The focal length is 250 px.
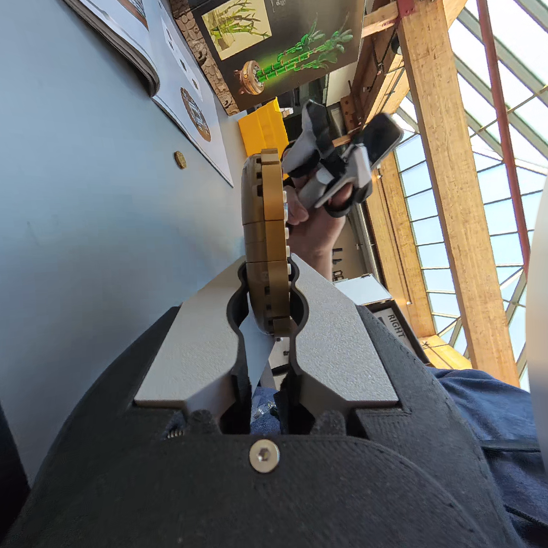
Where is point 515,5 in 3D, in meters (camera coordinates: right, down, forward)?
(3.624, -4.044, 3.916)

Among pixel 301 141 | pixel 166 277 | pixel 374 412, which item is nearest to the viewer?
pixel 374 412

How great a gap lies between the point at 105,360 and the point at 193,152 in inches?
9.74

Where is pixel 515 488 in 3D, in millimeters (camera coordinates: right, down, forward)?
(183, 163, 192)

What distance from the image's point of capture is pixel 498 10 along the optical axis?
413.7 centimetres

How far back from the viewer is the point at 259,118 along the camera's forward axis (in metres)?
0.599

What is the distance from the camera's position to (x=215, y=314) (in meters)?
0.091

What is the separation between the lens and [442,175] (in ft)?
13.363

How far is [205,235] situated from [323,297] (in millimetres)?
190

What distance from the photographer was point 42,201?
0.350 feet

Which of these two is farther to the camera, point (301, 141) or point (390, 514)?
point (301, 141)

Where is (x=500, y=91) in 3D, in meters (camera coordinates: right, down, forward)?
(3.319, -2.681, 3.800)

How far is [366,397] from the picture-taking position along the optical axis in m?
0.064

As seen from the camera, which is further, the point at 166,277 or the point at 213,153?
the point at 213,153

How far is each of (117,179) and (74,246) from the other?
60mm

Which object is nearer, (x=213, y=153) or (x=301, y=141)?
(x=301, y=141)

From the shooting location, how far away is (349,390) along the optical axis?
0.066 m

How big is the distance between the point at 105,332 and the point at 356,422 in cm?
11.6

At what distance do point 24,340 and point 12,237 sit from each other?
3.8cm

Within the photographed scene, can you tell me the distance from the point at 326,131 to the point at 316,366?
24.6 cm

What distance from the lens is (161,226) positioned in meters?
0.188

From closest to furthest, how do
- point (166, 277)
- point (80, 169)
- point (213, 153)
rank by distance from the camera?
point (80, 169), point (166, 277), point (213, 153)

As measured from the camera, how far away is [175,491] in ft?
0.147
